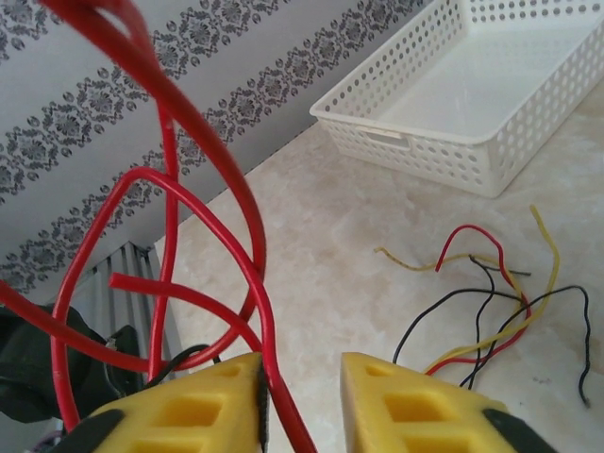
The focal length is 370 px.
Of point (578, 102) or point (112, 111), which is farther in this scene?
point (112, 111)

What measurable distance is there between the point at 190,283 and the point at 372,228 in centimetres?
25.0

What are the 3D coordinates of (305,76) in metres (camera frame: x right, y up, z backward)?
(0.005, 0.273, -0.658)

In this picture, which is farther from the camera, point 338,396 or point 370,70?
point 370,70

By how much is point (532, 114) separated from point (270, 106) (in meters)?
0.434

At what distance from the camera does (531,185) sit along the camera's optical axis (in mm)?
349

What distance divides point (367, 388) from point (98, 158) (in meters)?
0.615

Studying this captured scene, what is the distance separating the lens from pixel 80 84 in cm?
51.8

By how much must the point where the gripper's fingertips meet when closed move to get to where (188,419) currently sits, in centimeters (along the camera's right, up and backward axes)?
(-2.3, -0.1, 2.2)

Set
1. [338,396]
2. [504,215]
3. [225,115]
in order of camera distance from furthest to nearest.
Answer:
[225,115], [504,215], [338,396]

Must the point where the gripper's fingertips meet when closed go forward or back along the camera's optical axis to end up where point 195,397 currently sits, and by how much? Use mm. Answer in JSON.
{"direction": "back", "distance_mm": 22}

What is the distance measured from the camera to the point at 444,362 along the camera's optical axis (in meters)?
0.275

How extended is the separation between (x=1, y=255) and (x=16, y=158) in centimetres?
16.1

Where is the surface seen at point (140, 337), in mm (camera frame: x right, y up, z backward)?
(-206, -136, -469)

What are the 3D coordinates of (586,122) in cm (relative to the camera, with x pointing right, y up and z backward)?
(28.6, 10.9, -36.9)

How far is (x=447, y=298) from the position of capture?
0.312 metres

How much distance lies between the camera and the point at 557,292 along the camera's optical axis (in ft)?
0.904

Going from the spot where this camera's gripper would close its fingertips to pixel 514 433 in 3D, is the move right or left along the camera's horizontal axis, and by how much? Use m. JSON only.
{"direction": "right", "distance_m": 0.033}

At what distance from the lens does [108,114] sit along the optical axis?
0.550 metres

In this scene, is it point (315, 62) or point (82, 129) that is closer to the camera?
point (82, 129)

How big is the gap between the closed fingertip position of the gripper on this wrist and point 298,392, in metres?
0.246

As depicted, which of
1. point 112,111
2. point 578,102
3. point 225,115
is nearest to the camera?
point 578,102

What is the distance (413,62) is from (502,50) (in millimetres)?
121

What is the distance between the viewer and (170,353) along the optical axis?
0.422 meters

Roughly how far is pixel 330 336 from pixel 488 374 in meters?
0.132

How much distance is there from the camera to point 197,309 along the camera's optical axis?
448 mm

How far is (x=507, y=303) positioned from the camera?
28.7cm
